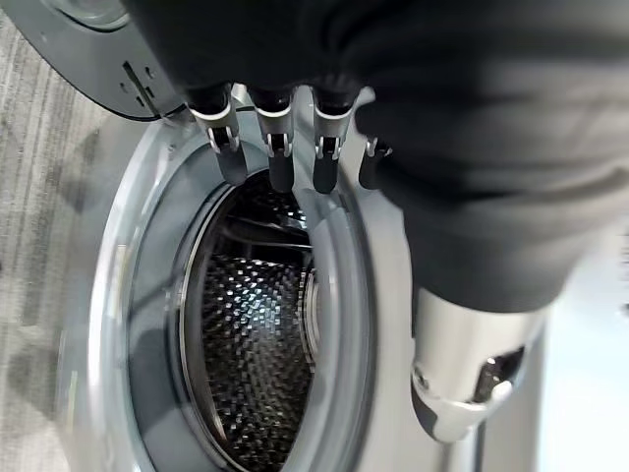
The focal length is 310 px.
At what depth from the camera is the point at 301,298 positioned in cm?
71.1

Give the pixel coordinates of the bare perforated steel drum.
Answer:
(251,365)

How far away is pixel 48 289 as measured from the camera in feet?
1.72

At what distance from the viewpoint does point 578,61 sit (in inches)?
1.57

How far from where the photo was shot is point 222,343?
0.56 m

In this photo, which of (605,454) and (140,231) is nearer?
(605,454)

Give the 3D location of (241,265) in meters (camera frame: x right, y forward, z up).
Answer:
(-0.155, 0.584, -0.023)

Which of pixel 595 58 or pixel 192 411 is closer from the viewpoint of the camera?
pixel 595 58

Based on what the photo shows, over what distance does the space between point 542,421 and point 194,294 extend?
1.465 feet

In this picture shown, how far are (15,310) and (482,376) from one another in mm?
686

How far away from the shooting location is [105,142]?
1.772 feet

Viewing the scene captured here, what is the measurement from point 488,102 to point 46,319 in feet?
2.32

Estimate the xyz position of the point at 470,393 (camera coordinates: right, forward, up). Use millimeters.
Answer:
(40, 83, -38)

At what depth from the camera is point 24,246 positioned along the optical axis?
19.58 inches

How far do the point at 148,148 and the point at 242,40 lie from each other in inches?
12.85

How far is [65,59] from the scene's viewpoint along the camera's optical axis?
31.2 centimetres

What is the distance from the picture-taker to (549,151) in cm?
4.7

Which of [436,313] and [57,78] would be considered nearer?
[436,313]
